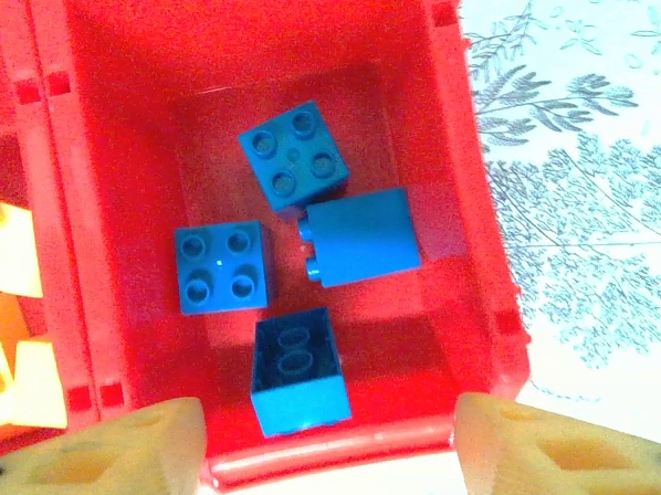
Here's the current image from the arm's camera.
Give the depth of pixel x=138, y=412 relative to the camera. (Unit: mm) 81 mm.
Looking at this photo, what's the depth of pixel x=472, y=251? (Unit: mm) 121 mm.
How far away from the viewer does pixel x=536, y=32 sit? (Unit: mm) 202 mm.
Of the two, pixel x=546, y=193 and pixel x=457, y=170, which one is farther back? Pixel x=546, y=193.
